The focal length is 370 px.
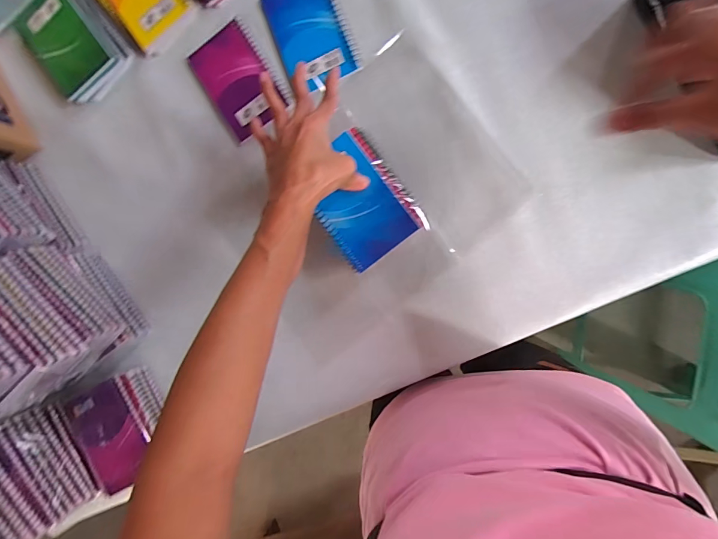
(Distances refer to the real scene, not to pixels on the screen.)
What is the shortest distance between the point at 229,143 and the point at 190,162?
0.065 meters

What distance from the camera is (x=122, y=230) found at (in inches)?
20.26

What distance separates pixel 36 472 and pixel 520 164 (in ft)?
2.185

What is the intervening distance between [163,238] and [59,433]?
279 millimetres

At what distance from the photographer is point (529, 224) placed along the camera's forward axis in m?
0.425

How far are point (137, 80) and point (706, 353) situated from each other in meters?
0.999

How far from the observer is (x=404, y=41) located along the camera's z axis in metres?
0.434

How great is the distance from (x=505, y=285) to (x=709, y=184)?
22.9cm

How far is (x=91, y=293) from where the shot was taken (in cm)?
45.2

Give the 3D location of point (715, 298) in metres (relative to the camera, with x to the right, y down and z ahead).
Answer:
(0.608, 0.048, 0.636)

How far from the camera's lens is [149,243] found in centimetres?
51.8

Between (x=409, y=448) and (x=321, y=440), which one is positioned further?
(x=321, y=440)

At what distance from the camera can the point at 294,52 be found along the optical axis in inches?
17.53

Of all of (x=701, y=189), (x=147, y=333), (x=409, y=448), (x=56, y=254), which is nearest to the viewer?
(x=409, y=448)

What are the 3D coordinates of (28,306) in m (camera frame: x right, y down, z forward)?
(-0.332, 0.037, 0.378)

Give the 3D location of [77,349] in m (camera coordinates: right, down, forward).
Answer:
(-0.292, 0.083, 0.390)

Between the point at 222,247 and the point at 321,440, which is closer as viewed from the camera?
the point at 222,247

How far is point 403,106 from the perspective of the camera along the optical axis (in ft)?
1.432

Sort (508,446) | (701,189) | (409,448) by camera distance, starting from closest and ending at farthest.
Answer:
(508,446) → (409,448) → (701,189)

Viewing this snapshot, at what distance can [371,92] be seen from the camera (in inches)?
17.41

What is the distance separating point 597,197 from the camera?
0.411 meters

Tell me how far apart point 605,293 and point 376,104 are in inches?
13.22

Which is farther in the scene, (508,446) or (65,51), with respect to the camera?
(65,51)
